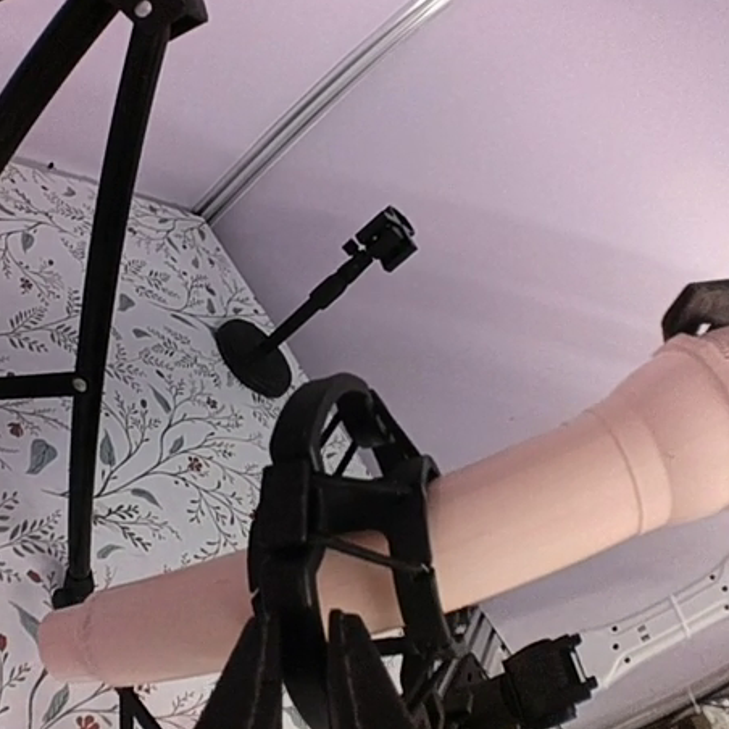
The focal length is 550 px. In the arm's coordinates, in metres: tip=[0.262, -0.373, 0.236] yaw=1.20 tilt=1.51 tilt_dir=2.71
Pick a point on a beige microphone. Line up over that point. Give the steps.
Beige microphone: at (678, 449)
Spot straight below the gripper: (303, 635)
Offset right in the image ≈ 0.044 m
Offset up in the image ≈ 0.026 m
Image right, in the arm's axes = (cos(yaw), sin(yaw)) = (cos(1.20), sin(1.20)) = (0.362, 0.932)
Image up, in the arm's axes = (-sin(yaw), cos(yaw)) = (-0.932, 0.362)
Move = offset right · image right + offset up · image up = 0.044 · (0.362, 0.932) + 0.026 · (-0.932, 0.362) = (-0.008, 0.050) m
Goal = tip + move = (0.262, -0.373) + (-0.008, 0.050) = (0.254, -0.323) m
Length of the move = √((-0.008)² + 0.050²) = 0.051 m
Lined up to begin with (within 0.02 m)? 0.051 ≥ 0.02, so no
